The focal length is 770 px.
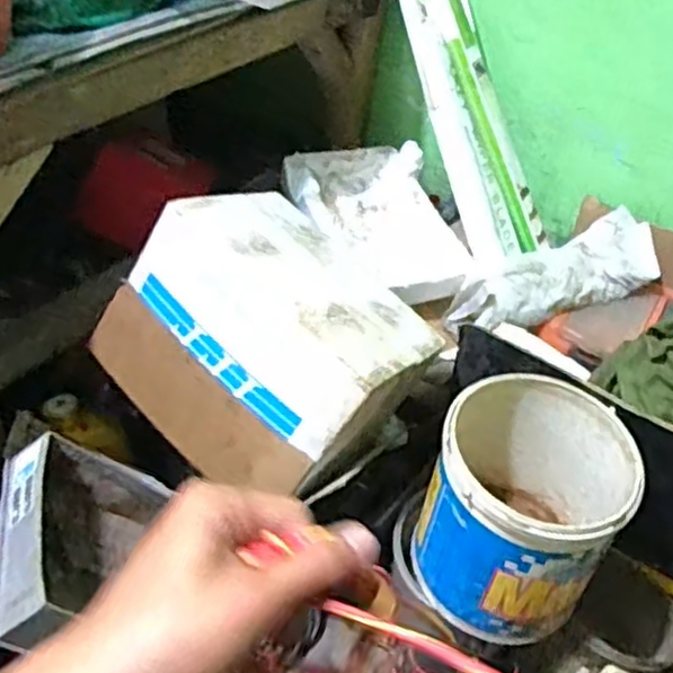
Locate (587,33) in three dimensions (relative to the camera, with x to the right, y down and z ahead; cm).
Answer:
(31.5, -38.0, 91.8)

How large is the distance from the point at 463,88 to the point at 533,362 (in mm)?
377

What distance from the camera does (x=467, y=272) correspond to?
984 millimetres

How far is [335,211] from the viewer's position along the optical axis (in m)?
1.021

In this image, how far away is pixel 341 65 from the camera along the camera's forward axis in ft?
3.374

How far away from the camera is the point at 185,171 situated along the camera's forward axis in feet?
3.722

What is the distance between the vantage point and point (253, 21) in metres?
0.831

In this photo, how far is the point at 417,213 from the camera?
3.395 ft

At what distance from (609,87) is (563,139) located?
3.81 inches

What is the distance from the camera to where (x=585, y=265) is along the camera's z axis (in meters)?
1.008

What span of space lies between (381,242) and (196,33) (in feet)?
1.172

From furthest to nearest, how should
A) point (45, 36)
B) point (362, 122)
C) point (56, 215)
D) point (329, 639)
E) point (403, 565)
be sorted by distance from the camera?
1. point (362, 122)
2. point (56, 215)
3. point (329, 639)
4. point (403, 565)
5. point (45, 36)

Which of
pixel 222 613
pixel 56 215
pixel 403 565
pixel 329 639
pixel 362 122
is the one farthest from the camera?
pixel 362 122

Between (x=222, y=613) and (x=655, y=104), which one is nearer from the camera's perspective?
(x=222, y=613)

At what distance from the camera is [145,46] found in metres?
0.729

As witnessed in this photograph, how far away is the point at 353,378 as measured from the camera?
680mm

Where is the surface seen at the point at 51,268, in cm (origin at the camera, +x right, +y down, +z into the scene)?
(-37.4, -9.2, 104.9)

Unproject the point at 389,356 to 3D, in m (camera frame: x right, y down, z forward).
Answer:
(0.052, 0.018, 0.730)

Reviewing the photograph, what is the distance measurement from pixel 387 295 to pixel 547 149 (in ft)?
1.239

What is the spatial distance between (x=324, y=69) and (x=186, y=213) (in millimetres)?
379

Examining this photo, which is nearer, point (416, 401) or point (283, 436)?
point (283, 436)

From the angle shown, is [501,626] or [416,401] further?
[416,401]

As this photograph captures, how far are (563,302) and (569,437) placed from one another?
216 mm
